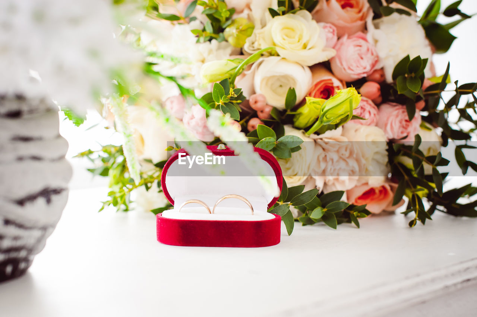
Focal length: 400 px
Question: How long is the white ranunculus flower at pixel <293, 38>?
Answer: Approximately 4.9 centimeters.

Question: Size comparison between the ring box lid at pixel <221, 184> and the pair of gold rings at pixel <217, 203>, please. Which is bigger?
Answer: The ring box lid.

Question: Tell me the distance between the camera and the gold wedding ring at pixel <235, 197>.
Answer: Approximately 22.2 centimeters.

Question: At what distance from the camera does the pink rose at pixel <374, 197> appear?
Answer: Approximately 25.3 centimeters.

